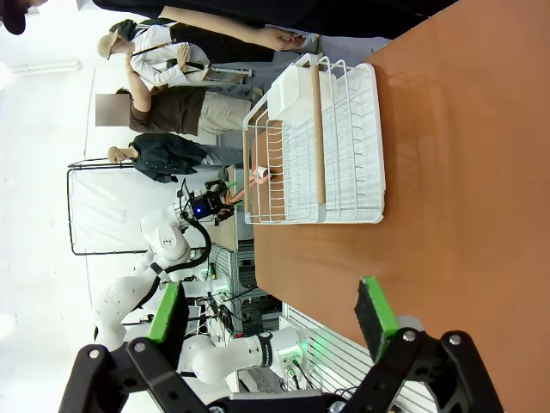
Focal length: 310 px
Q: Compute the depth of point 45,249 in camera coordinates.
A. 4.3 meters
B. 2.4 meters
C. 1.4 meters
A: B
Q: What is the depth value of point 45,245?
A. 4.0 meters
B. 1.5 meters
C. 2.4 meters
D. 0.9 meters
A: C
Q: Calculate the distance from point 45,245 to point 43,227.
A. 0.2 meters
B. 0.4 meters
C. 1.4 meters
D. 0.7 meters
A: A
Q: Tell me the distance between the camera and point 84,80.
A. 0.9 meters
B. 1.5 meters
C. 2.6 meters
D. 4.5 meters
A: C
Q: How far off is point 83,317 from whoever took this picture?
A. 2.6 meters
B. 4.8 meters
A: A
Q: Find out if point 43,227 is farther than 1 meter from the camera
A. No
B. Yes
A: B
Q: How far from the camera would you say point 13,270 is?
A. 2.3 meters
B. 3.4 meters
A: A
